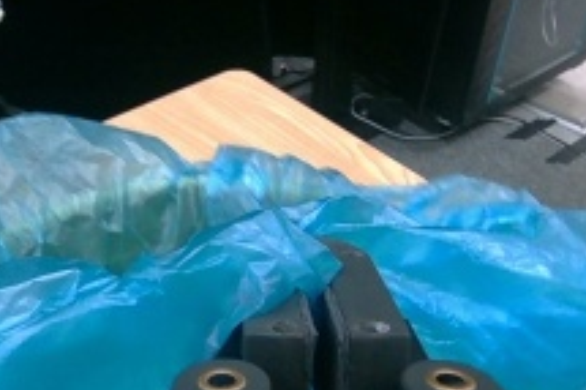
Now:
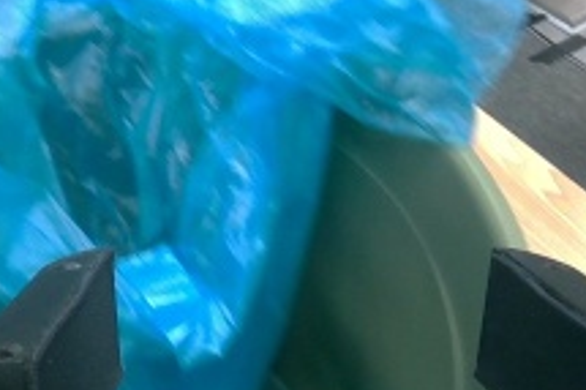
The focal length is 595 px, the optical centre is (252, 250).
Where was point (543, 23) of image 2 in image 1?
[554, 126]
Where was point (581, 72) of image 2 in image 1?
out of view
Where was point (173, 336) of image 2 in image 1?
out of view
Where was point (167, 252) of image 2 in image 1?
out of view
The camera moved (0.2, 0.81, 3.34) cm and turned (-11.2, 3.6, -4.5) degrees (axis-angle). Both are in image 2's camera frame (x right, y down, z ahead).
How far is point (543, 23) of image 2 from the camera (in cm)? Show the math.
In image 1: (554, 126)
Lens distortion: small
With the camera's turn undone = (554, 126) rotated by (11.2, -3.6, 4.5) degrees = (538, 28)
Parallax in x = 538 - 543 = -5 px, too small to triangulate
Depth by eye ≈ 165.1 cm
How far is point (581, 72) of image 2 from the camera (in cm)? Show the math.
In image 1: out of view, so can't triangulate
Depth by eye ≈ 154.1 cm
